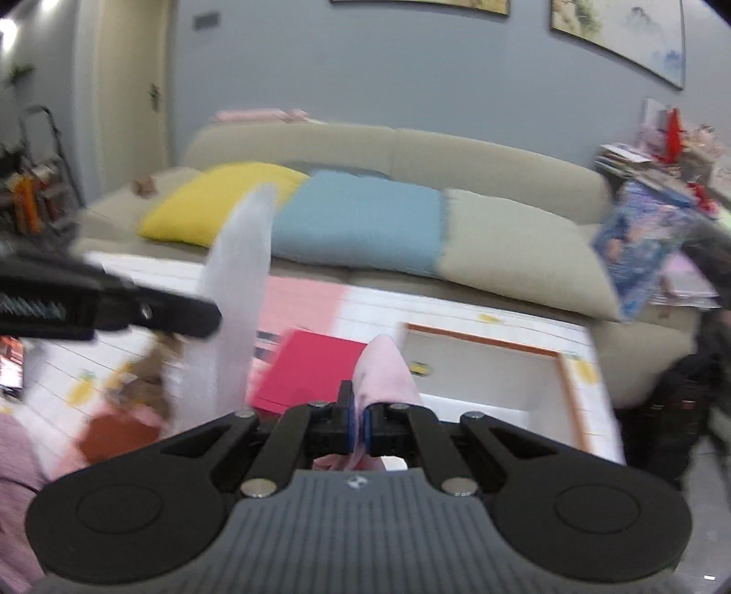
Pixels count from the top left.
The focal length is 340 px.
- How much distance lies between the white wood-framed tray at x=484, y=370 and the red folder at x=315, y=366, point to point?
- 22.0 centimetres
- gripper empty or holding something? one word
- Holding
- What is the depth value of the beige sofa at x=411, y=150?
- 123.6 centimetres
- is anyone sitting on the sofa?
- No, nobody is sitting on it.
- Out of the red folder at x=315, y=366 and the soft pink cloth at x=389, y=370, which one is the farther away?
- the red folder
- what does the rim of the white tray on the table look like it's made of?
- Brown wood
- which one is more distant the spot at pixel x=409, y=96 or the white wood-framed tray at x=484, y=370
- the spot at pixel x=409, y=96
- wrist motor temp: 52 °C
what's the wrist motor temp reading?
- 52 °C
